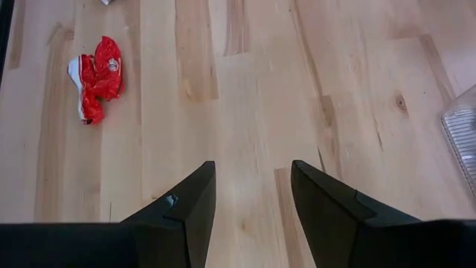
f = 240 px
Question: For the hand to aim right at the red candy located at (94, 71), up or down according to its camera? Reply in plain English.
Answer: The answer is up.

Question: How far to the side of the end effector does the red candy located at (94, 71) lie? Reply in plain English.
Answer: About 16.7 cm left.

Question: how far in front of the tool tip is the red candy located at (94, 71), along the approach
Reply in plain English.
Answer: It's 17.4 cm.

